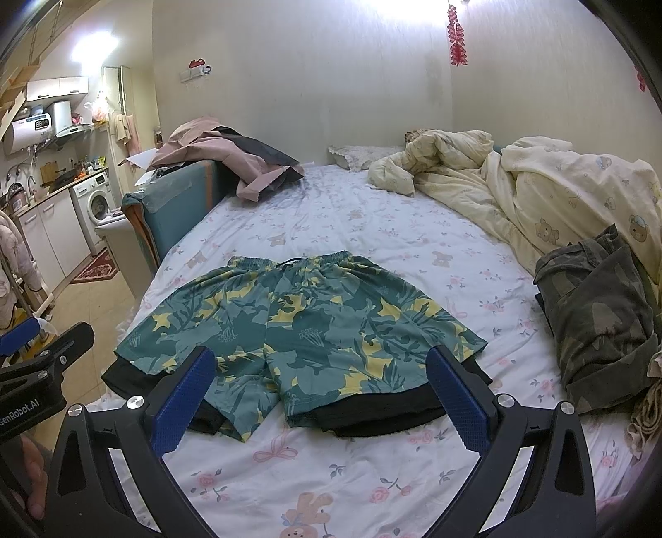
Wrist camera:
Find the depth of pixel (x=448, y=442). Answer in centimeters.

21.9cm or so.

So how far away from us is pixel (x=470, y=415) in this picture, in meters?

I'd estimate 0.070m.

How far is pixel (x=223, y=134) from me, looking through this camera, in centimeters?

It's roughly 105.9cm from the lens.

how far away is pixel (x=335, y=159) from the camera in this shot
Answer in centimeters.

Roughly 153.2cm from the viewpoint.

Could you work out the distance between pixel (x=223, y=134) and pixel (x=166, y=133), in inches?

I get 30.3in.

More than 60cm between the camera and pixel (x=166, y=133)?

Yes

